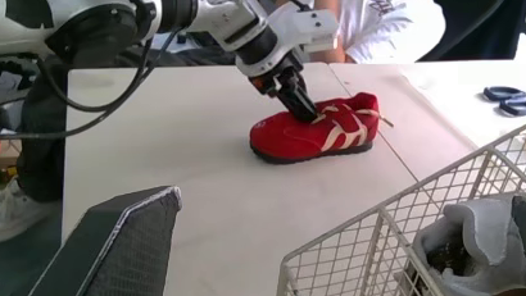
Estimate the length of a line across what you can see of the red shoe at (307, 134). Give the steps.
Real span ~ 15.9 cm
Edges: (252, 146), (379, 119)
Apparent span = sqrt((379 - 252)**2 + (146 - 119)**2) = 130 px
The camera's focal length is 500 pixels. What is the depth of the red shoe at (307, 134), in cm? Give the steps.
Distance = focal length * real span / apparent span = 500 * 15.9 / 130 = 61.2 cm
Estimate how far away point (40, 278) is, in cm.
6.4
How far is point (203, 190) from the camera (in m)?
0.538
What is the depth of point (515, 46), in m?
1.101
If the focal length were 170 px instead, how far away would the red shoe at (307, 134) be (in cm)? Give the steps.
Distance = focal length * real span / apparent span = 170 * 15.9 / 130 = 20.8 cm
